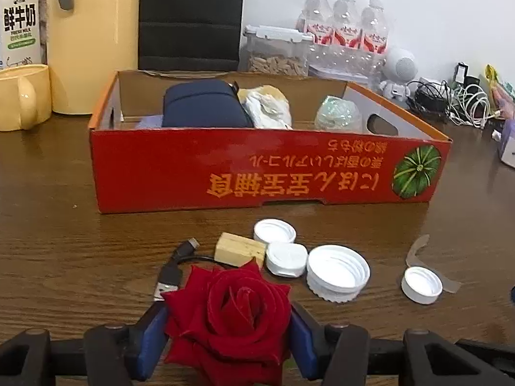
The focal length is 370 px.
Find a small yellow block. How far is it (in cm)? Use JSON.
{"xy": [234, 249], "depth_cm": 23.3}
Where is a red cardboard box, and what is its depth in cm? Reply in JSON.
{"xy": [194, 167], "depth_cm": 26.6}
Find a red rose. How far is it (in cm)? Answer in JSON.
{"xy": [229, 319], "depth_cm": 12.8}
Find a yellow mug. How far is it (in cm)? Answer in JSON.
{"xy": [17, 93], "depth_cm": 39.1}
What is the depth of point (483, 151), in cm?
53.7
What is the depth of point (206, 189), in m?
0.28
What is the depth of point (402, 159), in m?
0.30
